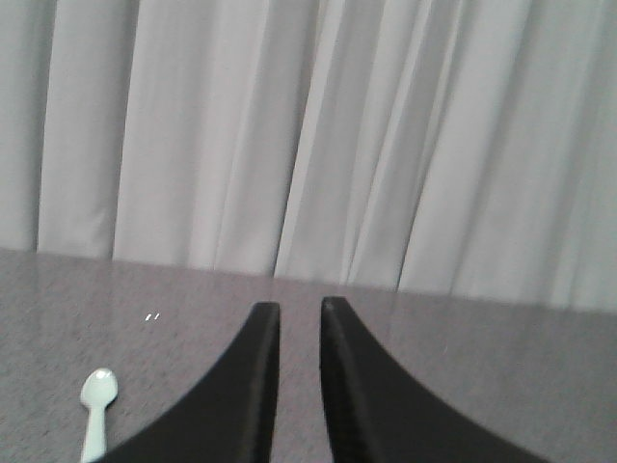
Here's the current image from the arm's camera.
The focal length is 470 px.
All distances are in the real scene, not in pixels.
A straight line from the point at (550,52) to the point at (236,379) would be 87.7 cm long.
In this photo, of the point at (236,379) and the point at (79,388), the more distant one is the point at (79,388).
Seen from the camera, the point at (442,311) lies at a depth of 80.4 cm.
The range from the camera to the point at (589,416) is 58.2 cm.
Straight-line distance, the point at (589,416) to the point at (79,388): 58.7 cm.
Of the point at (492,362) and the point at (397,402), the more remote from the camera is the point at (492,362).
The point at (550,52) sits 79.1 cm from the camera.
